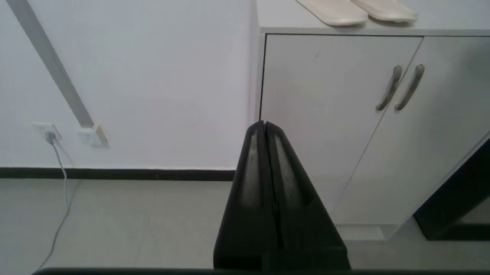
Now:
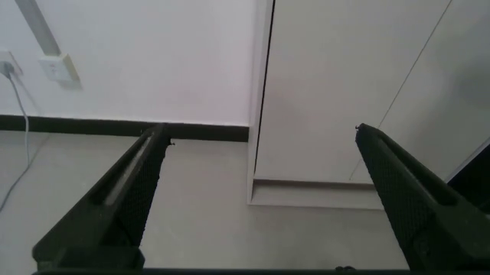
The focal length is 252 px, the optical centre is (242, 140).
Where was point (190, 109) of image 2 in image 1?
[198, 159]
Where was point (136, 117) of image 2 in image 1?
[153, 166]
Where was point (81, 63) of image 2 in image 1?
[109, 131]
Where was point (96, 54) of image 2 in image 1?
[122, 125]
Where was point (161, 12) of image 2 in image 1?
[174, 96]
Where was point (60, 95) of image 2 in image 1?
[91, 152]
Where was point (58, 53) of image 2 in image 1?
[92, 125]
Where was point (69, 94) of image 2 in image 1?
[98, 152]
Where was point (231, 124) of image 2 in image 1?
[232, 168]
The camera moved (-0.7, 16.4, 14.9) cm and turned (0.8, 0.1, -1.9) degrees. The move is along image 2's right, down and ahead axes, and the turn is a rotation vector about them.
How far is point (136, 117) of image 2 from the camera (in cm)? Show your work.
Match in image 1: (153, 166)
Lens distortion: small
Corrected for the turn = (153, 166) rotated by (-0.8, -0.1, 1.9) degrees = (152, 167)
Shift in y = 167 - 117 = 50 px
Pixels from centre = 167 - 140 = 27 px
Depth = (focal length * move down - pixels from centre * move ahead) / shift = (252 * 16.4 - 27 * 14.9) / 50 = (4132.8 - 402.3) / 50 = 3730.5 / 50 = 74.6 cm
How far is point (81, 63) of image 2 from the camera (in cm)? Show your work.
Match in image 1: (109, 131)
Lens distortion: small
Corrected for the turn = (109, 131) rotated by (-0.8, -0.1, 1.9) degrees = (109, 130)
Shift in y = 130 - 63 = 67 px
Pixels from centre = 130 - 140 = -10 px
Depth = (focal length * move down - pixels from centre * move ahead) / shift = (252 * 16.4 - (-10) * 14.9) / 67 = (4132.8 - (-149)) / 67 = 4281.8 / 67 = 63.9 cm
